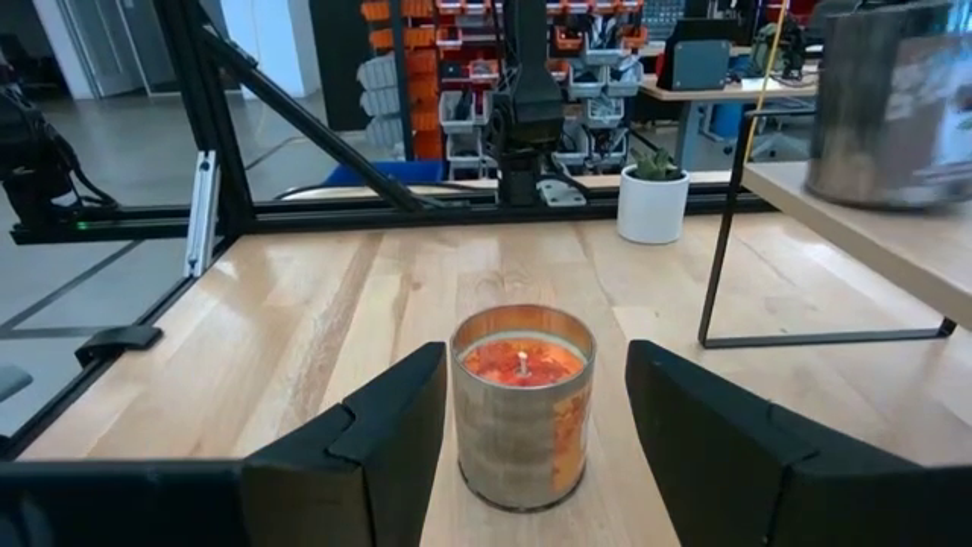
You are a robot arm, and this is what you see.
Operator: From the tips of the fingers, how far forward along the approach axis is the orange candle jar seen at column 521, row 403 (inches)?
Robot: 3.8 in
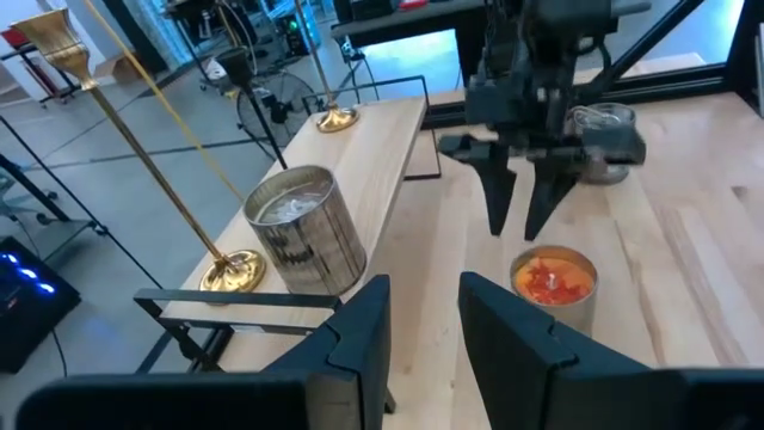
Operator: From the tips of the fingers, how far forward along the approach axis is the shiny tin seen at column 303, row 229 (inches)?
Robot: 6.3 in
